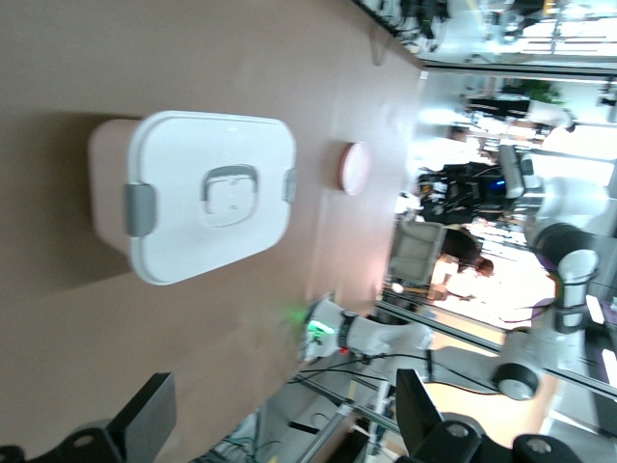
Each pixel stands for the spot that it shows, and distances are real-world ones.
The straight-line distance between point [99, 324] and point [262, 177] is 36.3 cm.
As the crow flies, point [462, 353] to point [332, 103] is 77.9 cm.
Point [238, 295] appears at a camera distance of 90.8 cm.
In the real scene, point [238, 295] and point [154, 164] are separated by 51.2 cm, point to point.
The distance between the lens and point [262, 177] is 63.8 cm.
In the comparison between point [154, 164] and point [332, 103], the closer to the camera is point [154, 164].
